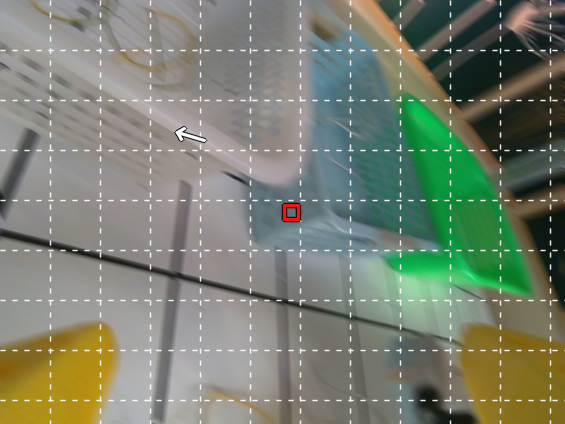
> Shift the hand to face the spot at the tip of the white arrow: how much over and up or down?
left 4.3 centimeters, up 4.0 centimeters
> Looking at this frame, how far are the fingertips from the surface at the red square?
17.3 centimeters
